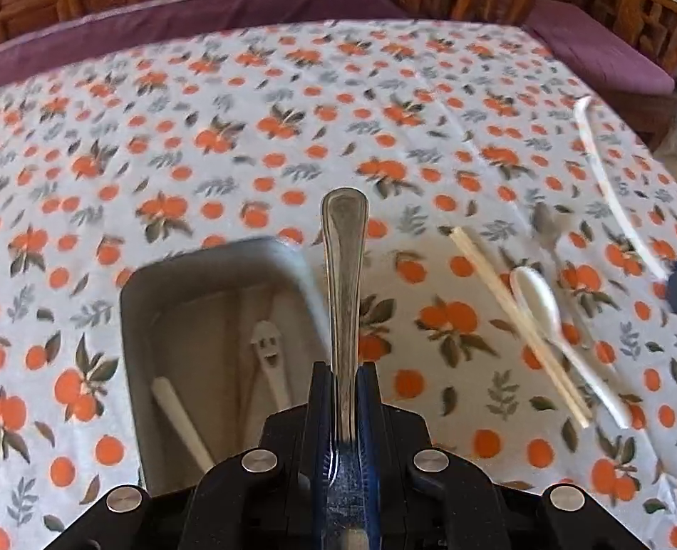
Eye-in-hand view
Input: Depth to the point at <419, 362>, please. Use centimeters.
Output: 29.9cm or so.
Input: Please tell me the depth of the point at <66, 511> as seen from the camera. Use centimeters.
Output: The camera is 21.6cm from the point at <66, 511>.
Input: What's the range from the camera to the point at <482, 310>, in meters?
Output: 0.326m, roughly.
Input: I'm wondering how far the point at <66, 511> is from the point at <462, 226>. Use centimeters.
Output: roughly 38.4cm
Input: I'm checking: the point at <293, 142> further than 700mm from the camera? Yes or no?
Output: No
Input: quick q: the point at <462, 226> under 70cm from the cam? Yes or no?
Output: Yes
